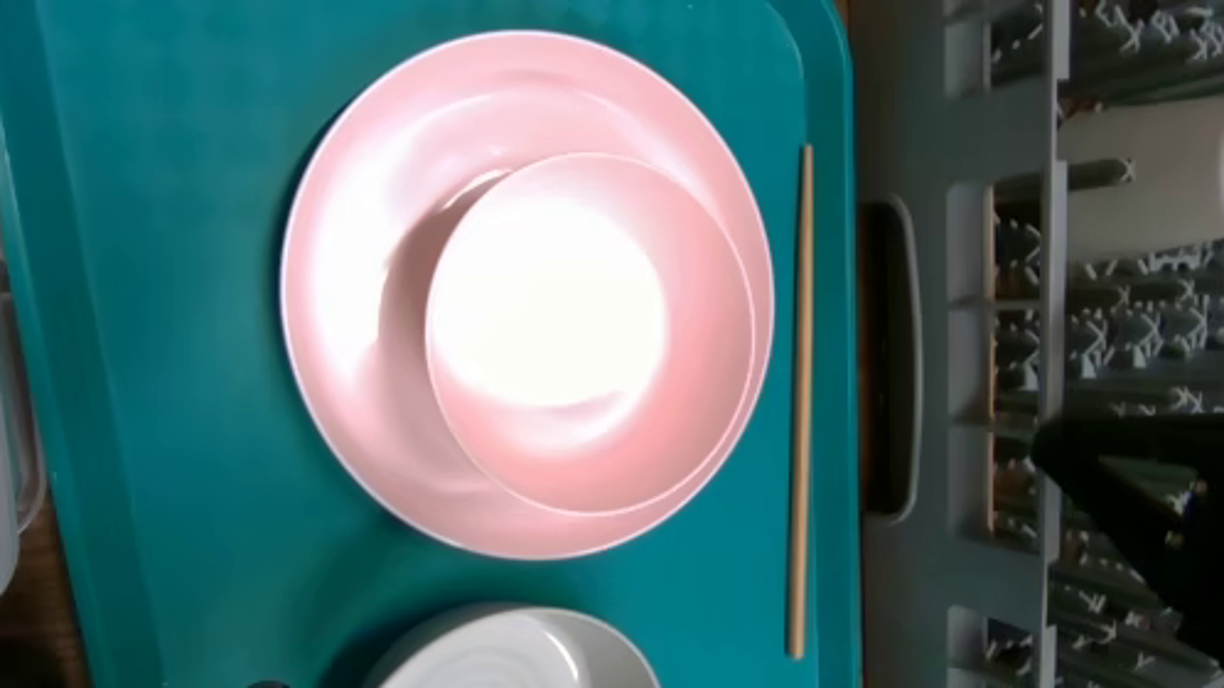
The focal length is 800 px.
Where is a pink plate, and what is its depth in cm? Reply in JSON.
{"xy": [507, 99], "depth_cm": 28.1}
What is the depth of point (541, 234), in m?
0.292
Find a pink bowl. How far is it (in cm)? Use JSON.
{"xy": [591, 347], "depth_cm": 31.2}
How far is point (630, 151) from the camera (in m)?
0.307
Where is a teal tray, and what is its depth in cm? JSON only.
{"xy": [163, 101], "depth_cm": 23.8}
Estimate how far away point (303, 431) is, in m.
0.269
